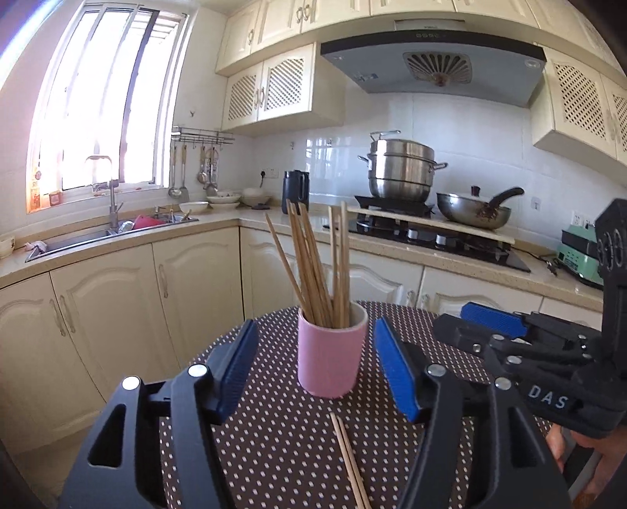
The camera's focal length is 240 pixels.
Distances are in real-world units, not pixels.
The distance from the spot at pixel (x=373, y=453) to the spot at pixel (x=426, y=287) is 571 mm.
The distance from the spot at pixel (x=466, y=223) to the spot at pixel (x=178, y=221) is 1209 mm.
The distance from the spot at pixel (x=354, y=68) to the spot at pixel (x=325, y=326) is 1122 mm.
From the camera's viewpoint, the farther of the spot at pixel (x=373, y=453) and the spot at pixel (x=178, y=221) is the spot at pixel (x=178, y=221).
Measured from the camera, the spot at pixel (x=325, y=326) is 296 mm away.
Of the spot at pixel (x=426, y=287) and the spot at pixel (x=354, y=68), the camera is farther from the spot at pixel (x=354, y=68).
